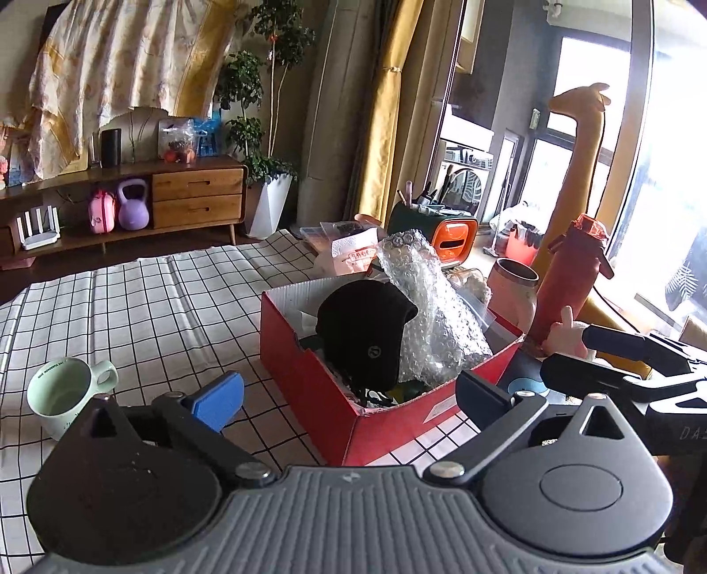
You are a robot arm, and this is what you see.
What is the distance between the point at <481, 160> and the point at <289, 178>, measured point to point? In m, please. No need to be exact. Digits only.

1.4

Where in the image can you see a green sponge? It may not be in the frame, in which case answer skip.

skip

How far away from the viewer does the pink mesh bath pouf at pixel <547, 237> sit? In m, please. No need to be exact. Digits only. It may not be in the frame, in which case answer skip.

skip

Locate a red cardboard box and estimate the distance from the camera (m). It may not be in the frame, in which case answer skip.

<300, 353>, 0.3m

